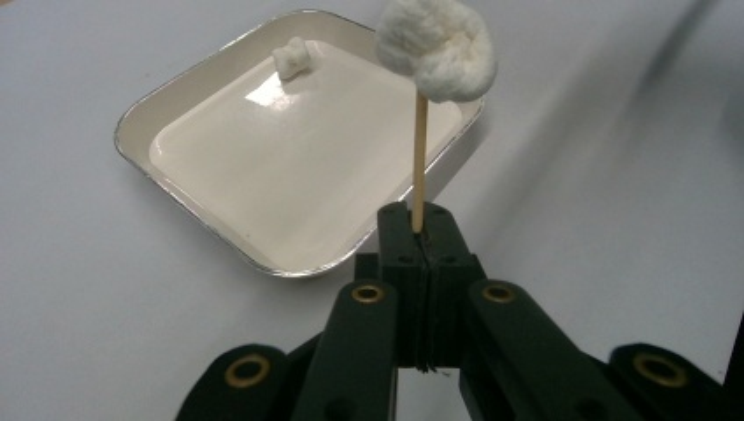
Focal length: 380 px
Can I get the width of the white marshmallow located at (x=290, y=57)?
2.1 cm
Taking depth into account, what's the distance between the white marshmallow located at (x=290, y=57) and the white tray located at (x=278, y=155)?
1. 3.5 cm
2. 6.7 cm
2.
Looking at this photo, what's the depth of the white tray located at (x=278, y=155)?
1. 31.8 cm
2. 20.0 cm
2.
